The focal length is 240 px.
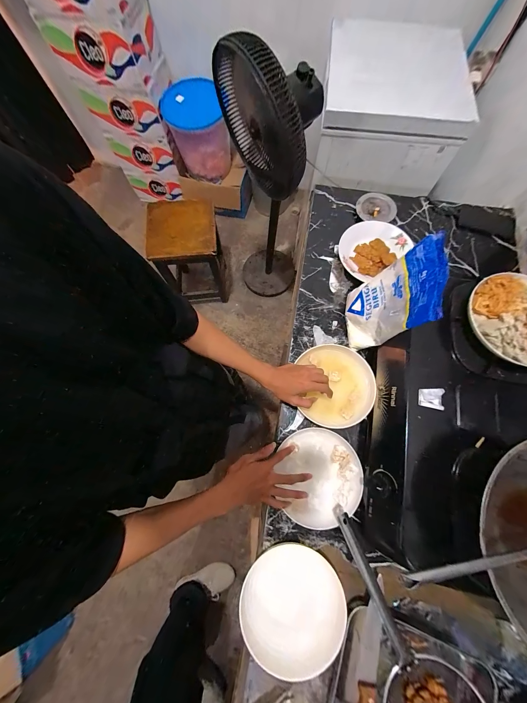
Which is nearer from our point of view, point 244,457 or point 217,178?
point 244,457

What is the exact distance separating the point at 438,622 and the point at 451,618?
1.08 inches

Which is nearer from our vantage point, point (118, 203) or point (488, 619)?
point (488, 619)

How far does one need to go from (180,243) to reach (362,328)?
2.846 feet

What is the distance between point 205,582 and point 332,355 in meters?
1.187

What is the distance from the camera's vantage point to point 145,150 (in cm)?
128.2

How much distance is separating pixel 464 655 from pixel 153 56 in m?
2.045

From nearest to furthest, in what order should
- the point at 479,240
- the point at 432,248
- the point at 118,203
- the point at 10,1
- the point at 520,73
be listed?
1. the point at 432,248
2. the point at 479,240
3. the point at 520,73
4. the point at 10,1
5. the point at 118,203

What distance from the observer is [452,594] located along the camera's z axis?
18.16 inches

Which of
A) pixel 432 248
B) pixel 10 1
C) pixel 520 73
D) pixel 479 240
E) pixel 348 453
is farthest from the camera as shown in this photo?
pixel 10 1

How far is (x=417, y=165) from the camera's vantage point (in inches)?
31.98

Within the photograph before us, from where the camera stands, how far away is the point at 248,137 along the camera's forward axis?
2.428 ft

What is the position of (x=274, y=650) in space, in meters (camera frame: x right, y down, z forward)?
(0.019, 0.517, 0.411)

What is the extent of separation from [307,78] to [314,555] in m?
1.062

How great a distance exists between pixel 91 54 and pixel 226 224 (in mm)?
857

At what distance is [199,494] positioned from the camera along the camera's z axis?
1.398ft

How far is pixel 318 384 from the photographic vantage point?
0.502 metres

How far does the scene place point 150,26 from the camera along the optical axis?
0.972 m

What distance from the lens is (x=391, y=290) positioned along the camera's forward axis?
48.6 centimetres

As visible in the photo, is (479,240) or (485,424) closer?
(485,424)

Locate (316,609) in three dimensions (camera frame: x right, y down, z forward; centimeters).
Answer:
(9.6, 46.5, 42.8)

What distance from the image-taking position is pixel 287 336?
1414 mm

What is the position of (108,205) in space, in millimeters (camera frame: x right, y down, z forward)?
(-1042, -981, 1593)
